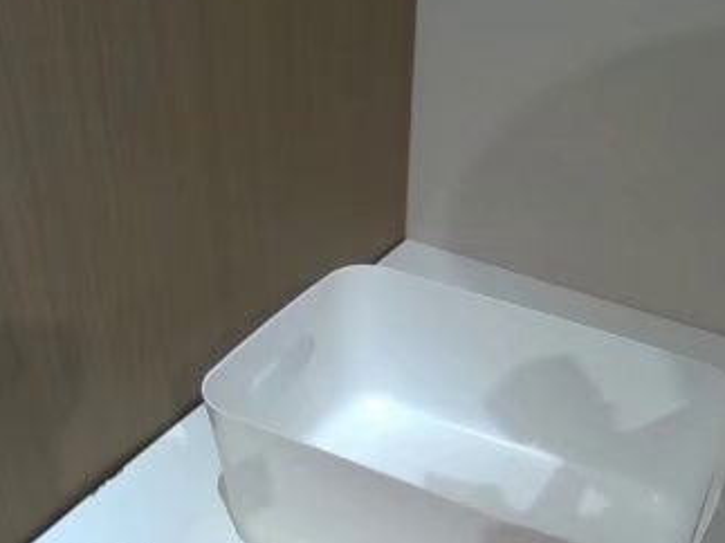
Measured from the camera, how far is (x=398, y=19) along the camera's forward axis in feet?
2.664

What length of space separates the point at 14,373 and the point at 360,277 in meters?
0.241

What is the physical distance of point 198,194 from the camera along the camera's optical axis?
0.636 m

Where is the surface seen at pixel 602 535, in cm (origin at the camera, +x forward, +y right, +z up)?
(58.6, 16.6, -18.3)

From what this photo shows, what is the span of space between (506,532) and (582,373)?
19.7 cm

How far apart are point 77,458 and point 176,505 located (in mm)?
71

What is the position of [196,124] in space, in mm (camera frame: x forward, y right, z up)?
(615, -108, 96)

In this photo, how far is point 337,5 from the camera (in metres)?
0.720

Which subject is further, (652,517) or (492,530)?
(652,517)

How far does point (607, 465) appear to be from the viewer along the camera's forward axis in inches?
24.79

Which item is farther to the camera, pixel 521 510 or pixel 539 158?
pixel 539 158

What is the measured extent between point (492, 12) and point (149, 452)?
475 millimetres

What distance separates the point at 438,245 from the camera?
36.63 inches

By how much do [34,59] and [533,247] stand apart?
0.516 meters

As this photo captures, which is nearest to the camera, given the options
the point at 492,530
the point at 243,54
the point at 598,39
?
the point at 492,530

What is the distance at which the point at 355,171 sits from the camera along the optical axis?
82.2cm

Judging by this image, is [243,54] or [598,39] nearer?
[243,54]

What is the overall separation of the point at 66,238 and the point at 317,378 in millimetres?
204

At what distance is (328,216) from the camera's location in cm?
79.9

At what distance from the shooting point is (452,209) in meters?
0.905

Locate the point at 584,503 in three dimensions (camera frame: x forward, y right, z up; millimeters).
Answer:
(611, 160, -167)

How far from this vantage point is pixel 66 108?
0.517 m

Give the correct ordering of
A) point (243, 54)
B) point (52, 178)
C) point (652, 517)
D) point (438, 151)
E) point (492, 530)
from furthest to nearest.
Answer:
1. point (438, 151)
2. point (243, 54)
3. point (652, 517)
4. point (52, 178)
5. point (492, 530)
